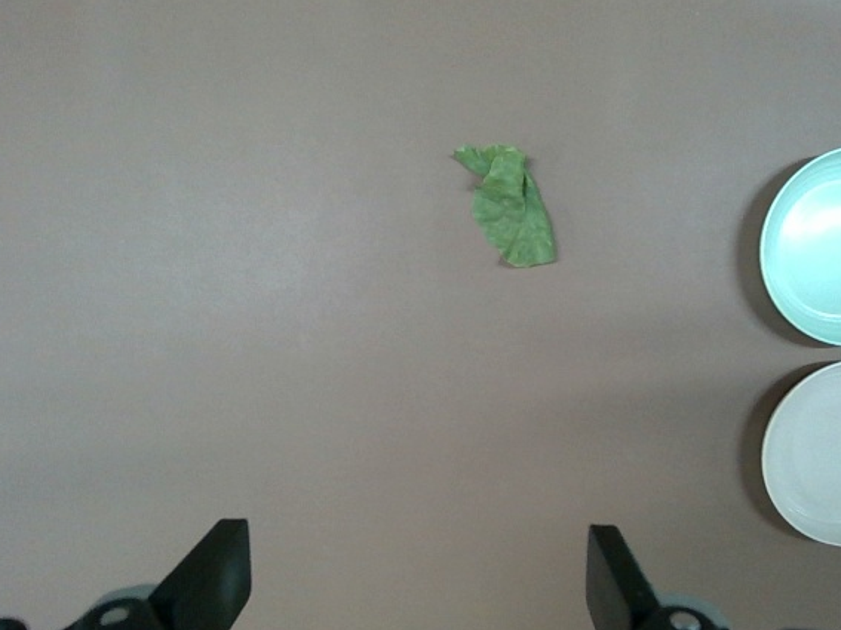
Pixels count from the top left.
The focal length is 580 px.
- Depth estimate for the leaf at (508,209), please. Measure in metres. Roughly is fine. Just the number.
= 0.58
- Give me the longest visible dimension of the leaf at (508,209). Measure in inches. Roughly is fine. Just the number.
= 5
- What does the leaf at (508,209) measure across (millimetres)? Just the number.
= 68
